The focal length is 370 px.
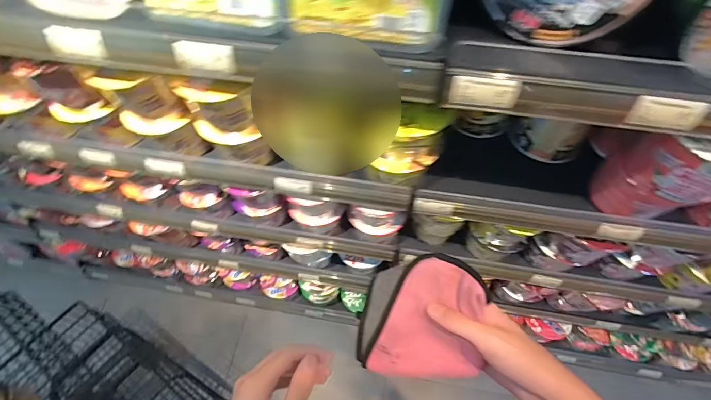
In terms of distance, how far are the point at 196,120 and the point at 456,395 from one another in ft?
4.216

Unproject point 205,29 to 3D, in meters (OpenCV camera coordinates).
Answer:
(-0.172, -0.195, 0.429)

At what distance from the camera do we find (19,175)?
2.931 ft

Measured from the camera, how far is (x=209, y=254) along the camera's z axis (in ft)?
3.919

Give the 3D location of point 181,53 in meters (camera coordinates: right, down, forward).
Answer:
(-0.205, -0.173, 0.441)

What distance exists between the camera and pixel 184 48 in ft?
1.434

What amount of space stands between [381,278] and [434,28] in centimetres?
27.3

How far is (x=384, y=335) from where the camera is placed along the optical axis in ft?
1.310

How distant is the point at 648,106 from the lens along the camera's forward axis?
1.292 ft

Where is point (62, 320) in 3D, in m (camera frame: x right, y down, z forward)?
(-0.885, 0.365, 1.130)

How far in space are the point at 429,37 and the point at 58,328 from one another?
1.334 metres

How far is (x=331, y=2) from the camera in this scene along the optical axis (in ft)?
1.297

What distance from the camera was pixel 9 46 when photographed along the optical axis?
50.8cm

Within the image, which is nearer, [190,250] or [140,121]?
[140,121]

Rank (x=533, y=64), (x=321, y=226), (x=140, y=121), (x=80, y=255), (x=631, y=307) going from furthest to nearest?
1. (x=80, y=255)
2. (x=631, y=307)
3. (x=321, y=226)
4. (x=140, y=121)
5. (x=533, y=64)

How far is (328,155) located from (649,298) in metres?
0.845

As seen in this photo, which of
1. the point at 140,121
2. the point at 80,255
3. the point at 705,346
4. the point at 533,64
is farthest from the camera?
the point at 80,255

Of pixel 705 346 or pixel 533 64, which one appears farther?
pixel 705 346

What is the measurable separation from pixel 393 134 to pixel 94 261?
138.5cm

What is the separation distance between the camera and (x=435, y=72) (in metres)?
0.409

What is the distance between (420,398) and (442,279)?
3.827 feet

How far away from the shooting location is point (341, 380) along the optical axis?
144.2 centimetres

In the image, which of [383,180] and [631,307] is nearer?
[383,180]
